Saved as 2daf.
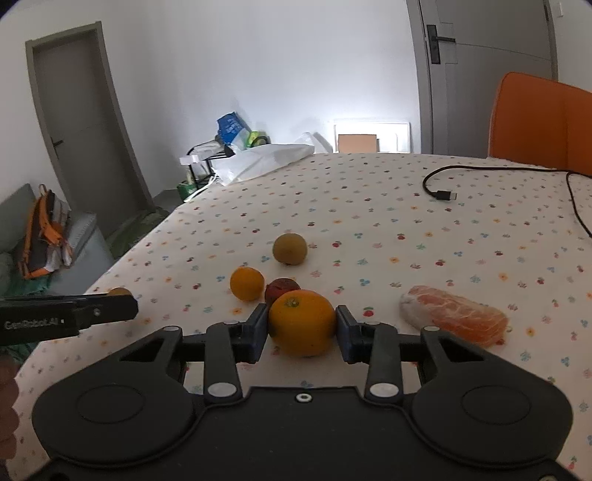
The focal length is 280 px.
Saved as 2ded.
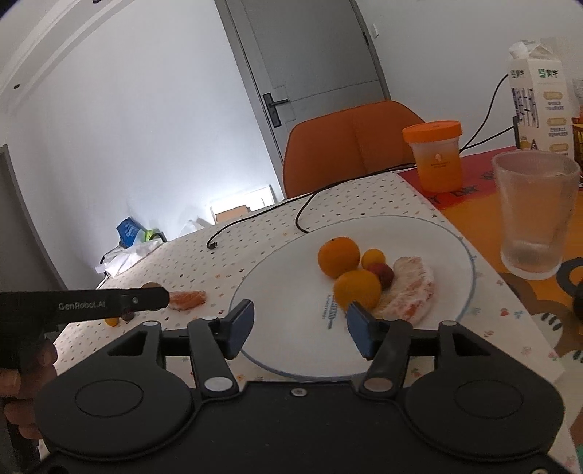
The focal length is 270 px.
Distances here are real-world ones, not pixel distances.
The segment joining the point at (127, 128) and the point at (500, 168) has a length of 218.4 cm.
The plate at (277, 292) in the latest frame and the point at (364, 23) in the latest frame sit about 188.4 cm from each other.
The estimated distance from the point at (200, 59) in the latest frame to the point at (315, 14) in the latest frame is 82.1 cm.
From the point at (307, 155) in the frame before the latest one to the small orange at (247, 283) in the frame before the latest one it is 32.5 cm.
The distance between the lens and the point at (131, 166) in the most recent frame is 173.4 cm.
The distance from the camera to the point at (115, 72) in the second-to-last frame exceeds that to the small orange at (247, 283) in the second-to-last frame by 163.1 cm.
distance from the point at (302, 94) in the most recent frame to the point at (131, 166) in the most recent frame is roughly 136.2 cm
